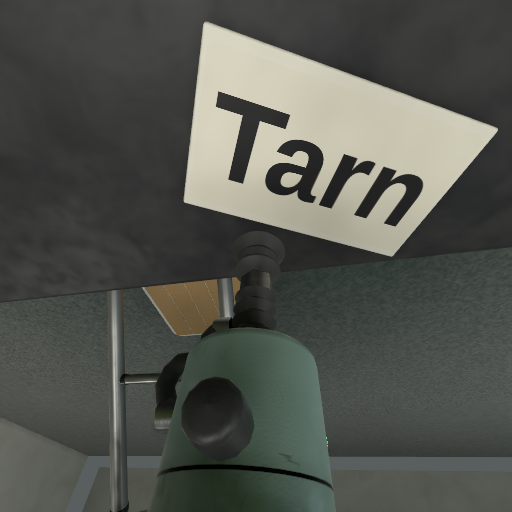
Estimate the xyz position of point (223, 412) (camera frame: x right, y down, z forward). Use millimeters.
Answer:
(-6, 27, 46)

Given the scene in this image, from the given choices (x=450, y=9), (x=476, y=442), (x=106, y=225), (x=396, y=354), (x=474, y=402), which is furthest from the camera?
(x=476, y=442)

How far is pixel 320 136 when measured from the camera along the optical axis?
18.5cm

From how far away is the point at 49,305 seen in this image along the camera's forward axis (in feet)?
5.152

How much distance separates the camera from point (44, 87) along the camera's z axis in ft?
0.580

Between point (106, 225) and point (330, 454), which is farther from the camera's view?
point (330, 454)

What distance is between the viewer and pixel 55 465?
11.640 ft

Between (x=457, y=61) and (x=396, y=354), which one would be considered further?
(x=396, y=354)

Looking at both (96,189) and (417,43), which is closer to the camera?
(417,43)

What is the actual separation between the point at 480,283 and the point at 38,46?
1.693 m

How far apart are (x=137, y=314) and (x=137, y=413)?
1.775 metres

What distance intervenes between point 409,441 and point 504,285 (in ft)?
8.389

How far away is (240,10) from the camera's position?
0.148 metres

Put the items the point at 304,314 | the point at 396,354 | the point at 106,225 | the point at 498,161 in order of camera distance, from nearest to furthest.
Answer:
the point at 498,161
the point at 106,225
the point at 304,314
the point at 396,354

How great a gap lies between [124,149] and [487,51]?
242mm

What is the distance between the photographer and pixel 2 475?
295.3 cm

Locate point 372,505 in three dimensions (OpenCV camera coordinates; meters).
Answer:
(1.580, 3.384, 3.604)

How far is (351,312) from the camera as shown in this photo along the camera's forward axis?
1.489m

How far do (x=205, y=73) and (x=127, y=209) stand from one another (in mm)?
132

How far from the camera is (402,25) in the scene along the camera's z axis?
0.488ft

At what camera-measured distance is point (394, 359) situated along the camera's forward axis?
5.912ft

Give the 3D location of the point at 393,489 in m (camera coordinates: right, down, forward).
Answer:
(1.904, 3.234, 3.680)

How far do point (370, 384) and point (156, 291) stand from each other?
5.884 ft
